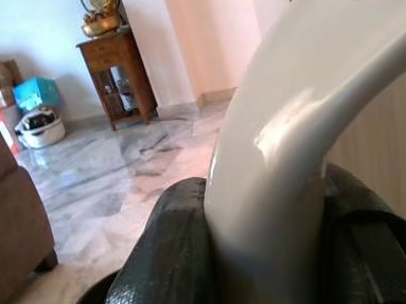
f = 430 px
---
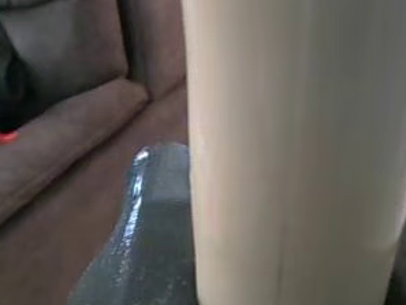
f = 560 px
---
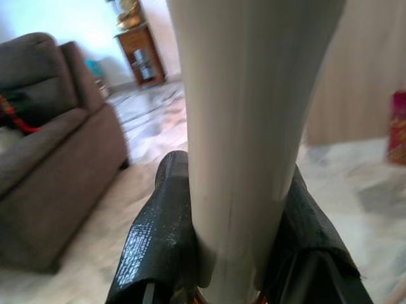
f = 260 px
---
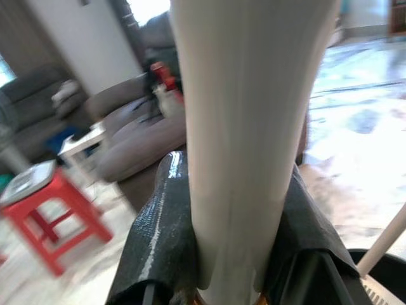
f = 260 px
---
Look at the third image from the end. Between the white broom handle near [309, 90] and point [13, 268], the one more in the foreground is the white broom handle near [309, 90].
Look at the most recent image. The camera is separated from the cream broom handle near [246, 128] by 6.3 cm.
